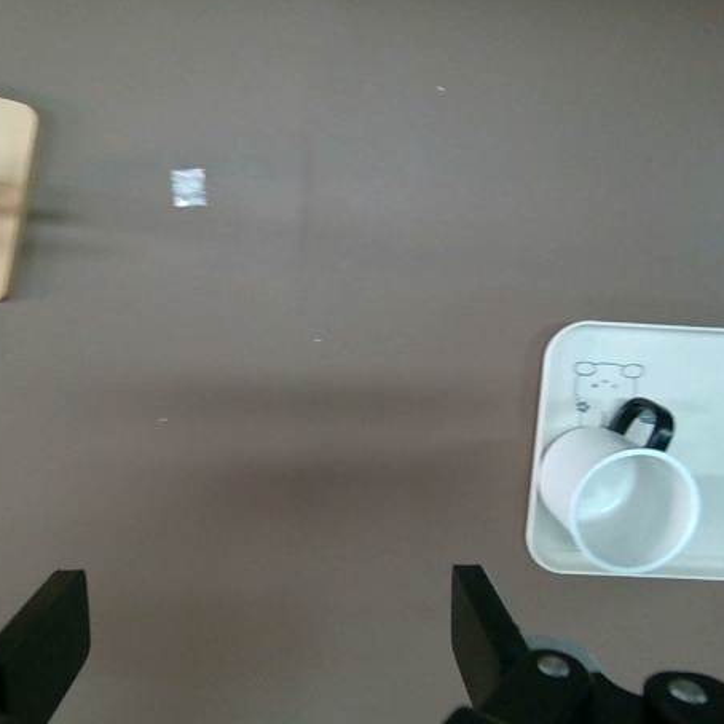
1. Looking at this photo, what's the depth of the black loop handle?
~49.4 centimetres
2. For my lab report, what is the width of the cup?
~9.4 centimetres
